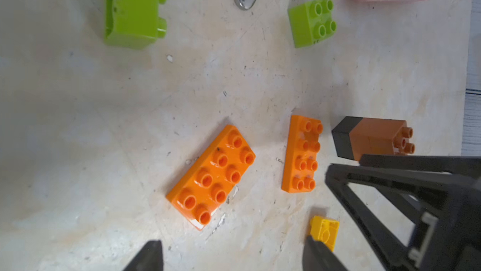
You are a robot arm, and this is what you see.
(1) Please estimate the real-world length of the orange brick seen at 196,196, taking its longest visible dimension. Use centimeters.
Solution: 6.1 centimeters
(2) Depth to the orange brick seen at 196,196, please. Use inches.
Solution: 6.1 inches
